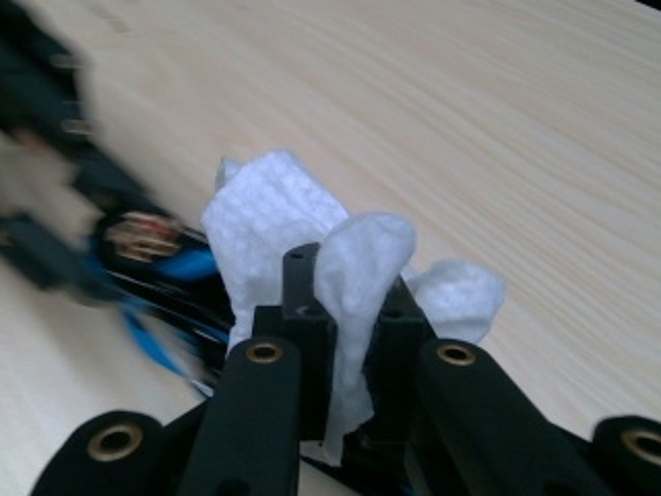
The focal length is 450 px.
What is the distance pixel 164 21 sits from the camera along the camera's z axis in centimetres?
30.0

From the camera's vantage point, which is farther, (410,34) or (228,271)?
(410,34)

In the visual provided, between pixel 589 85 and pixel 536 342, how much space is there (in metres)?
0.201

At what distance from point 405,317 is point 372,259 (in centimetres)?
1.2

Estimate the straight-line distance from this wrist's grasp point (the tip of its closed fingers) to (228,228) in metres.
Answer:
0.026

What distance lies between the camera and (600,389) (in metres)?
0.187

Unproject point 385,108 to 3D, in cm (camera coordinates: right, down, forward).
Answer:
(3.2, -8.3, 27.1)

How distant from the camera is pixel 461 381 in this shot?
0.065 m

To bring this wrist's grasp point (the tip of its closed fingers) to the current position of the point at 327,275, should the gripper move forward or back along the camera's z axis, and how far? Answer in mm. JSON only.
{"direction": "back", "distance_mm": 29}

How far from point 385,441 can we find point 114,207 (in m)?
0.106

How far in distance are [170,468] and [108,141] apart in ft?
0.716

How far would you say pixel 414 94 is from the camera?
0.283 metres

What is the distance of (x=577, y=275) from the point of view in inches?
8.57

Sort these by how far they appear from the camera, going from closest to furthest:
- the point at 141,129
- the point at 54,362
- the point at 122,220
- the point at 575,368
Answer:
the point at 122,220
the point at 54,362
the point at 575,368
the point at 141,129

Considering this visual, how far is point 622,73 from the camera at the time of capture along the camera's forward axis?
32.1 cm

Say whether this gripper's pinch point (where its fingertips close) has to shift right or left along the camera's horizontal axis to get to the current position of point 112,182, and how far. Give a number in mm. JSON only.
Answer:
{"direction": "left", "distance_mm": 66}

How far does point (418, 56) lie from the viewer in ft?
1.004

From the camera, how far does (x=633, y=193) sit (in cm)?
25.4

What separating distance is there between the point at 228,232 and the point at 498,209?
171 mm

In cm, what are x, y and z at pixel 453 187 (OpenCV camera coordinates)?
(6.3, -3.2, 24.1)

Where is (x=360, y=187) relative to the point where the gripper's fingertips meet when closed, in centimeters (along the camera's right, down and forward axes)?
(1.7, -3.8, 12.0)

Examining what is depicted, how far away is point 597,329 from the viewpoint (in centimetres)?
20.3

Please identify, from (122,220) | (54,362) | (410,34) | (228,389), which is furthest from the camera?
(410,34)

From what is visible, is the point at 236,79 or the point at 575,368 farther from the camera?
the point at 236,79

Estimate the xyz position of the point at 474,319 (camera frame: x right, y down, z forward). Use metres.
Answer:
(0.030, 0.015, 0.097)

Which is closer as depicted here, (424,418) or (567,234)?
(424,418)

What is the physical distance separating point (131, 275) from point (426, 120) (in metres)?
0.200
